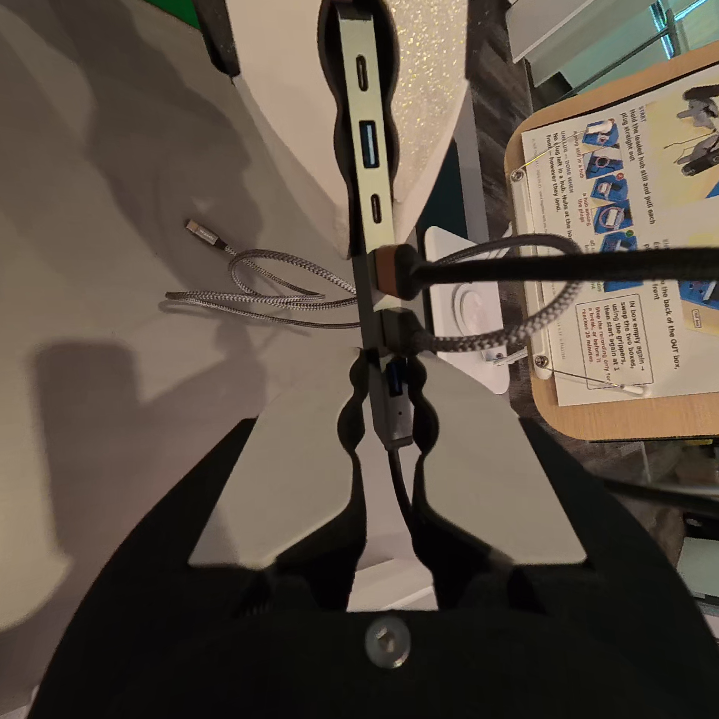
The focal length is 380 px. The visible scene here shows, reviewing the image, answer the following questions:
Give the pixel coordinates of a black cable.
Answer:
[629, 264]

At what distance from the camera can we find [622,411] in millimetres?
325

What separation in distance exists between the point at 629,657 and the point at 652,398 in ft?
1.142

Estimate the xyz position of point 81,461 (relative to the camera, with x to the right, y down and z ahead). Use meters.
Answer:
(-0.164, 0.062, 0.245)

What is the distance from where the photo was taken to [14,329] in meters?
0.239

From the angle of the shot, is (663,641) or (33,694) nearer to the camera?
(663,641)

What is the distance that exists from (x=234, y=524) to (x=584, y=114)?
0.473 m

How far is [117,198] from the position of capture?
0.936ft

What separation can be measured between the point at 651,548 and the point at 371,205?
10.9 centimetres

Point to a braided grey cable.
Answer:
(505, 333)

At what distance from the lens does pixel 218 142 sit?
1.119 ft

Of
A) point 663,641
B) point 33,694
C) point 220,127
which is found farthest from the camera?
point 220,127

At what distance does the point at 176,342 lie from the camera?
291 mm

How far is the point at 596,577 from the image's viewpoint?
0.186 feet

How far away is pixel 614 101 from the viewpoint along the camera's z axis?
357 millimetres

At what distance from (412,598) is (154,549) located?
386mm

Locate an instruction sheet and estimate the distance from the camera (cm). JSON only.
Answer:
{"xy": [679, 221], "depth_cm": 31.7}

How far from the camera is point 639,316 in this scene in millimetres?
325

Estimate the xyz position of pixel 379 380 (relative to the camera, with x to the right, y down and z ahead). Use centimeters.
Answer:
(0.8, 0.7, 13.1)
